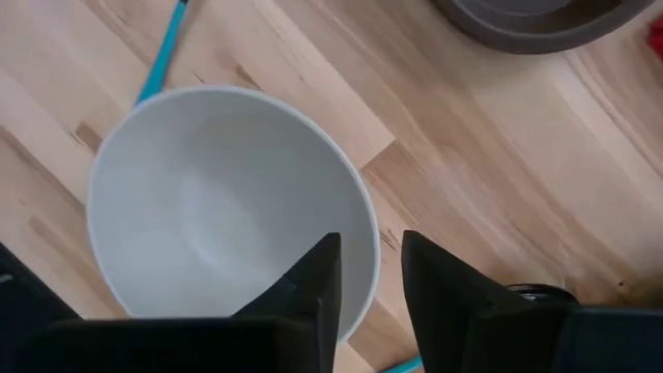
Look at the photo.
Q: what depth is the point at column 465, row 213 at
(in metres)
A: 0.221 metres
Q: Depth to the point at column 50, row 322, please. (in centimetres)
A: 30.9 centimetres
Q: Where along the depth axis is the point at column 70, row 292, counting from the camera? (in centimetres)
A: 29.6 centimetres
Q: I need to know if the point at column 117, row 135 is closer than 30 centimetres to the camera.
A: yes
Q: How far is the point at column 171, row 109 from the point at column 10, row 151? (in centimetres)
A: 20.0 centimetres
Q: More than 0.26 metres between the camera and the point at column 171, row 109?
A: no
